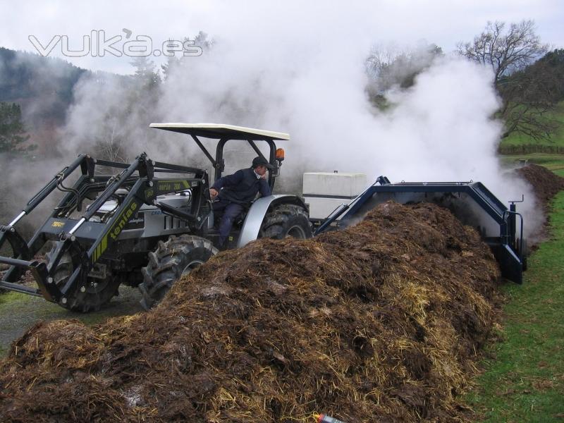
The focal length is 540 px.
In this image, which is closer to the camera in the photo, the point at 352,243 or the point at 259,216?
the point at 352,243

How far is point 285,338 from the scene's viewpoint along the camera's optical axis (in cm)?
351

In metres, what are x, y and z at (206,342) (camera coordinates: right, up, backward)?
(-0.46, -0.79, -3.24)

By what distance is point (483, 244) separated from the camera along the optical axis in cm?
770

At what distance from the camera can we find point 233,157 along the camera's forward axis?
480 inches

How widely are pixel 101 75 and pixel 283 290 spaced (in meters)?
19.2

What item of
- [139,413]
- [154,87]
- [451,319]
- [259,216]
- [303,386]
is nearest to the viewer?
[139,413]

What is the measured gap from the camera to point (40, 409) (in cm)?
262

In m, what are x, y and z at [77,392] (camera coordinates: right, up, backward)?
(-1.04, -0.92, -2.74)

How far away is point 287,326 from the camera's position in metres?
3.65

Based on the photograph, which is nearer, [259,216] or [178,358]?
[178,358]

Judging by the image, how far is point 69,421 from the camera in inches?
103

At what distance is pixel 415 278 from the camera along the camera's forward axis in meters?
5.41

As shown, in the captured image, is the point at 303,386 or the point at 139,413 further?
the point at 303,386

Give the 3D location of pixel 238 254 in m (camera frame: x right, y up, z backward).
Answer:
(-0.39, -0.38, -4.86)

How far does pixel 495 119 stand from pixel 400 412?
21122 mm

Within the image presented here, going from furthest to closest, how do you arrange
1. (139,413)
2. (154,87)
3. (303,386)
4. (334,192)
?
(154,87)
(334,192)
(303,386)
(139,413)

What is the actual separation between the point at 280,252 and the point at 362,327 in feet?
3.30

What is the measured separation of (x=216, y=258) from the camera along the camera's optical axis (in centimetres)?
493

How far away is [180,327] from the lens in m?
3.35

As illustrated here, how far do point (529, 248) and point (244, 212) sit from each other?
5.71m

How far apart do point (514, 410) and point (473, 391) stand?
1.25ft

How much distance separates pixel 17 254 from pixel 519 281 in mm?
6553
